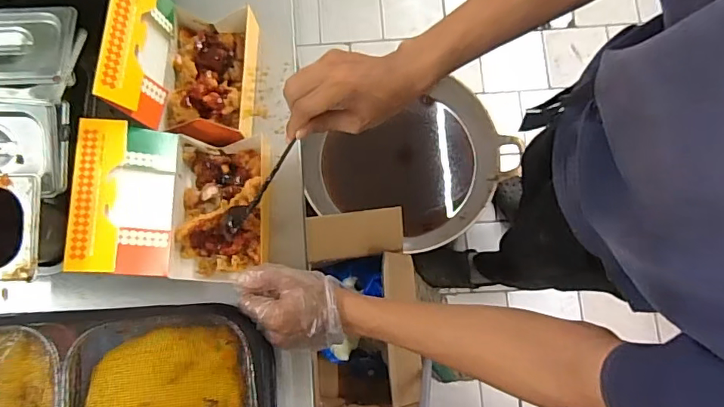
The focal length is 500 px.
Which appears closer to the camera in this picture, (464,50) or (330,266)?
(464,50)

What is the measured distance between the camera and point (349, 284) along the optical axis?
54.66 inches

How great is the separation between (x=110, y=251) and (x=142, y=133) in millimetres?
148

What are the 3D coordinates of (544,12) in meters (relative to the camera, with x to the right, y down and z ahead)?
(0.161, -0.170, 0.467)

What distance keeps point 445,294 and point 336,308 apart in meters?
0.992

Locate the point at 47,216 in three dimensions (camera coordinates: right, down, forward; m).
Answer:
(-0.374, 0.015, 0.560)

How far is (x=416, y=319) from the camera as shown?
0.511m

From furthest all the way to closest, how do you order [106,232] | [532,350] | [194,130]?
1. [194,130]
2. [106,232]
3. [532,350]

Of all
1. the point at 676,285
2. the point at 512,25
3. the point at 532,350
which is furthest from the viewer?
the point at 512,25

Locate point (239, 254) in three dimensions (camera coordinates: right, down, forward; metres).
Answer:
(-0.155, 0.064, 0.610)

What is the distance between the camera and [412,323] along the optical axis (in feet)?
1.675

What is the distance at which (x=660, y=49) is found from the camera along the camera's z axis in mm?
337

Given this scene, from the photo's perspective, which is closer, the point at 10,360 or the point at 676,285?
the point at 676,285

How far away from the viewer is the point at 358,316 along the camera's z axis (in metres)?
0.551

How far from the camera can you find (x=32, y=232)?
1.598 ft

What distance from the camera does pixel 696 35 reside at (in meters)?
0.300

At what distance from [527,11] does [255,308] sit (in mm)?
399

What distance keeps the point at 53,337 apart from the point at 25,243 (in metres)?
0.134

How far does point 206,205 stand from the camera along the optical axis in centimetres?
63.4

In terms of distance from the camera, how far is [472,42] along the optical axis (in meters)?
0.484

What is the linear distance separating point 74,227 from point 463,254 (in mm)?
1169

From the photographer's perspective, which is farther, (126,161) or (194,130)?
(194,130)

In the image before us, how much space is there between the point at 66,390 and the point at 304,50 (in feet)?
4.443
